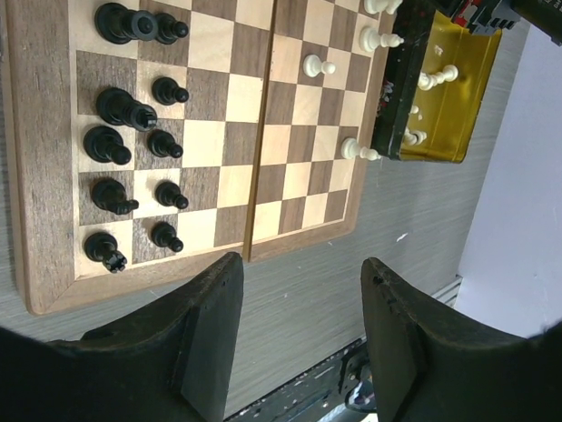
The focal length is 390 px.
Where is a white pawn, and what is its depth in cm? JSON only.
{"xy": [372, 40], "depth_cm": 32.5}
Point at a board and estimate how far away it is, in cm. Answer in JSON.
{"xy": [62, 63], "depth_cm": 18.6}
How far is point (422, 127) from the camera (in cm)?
49.9
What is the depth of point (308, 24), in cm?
28.4
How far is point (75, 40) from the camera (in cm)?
18.6
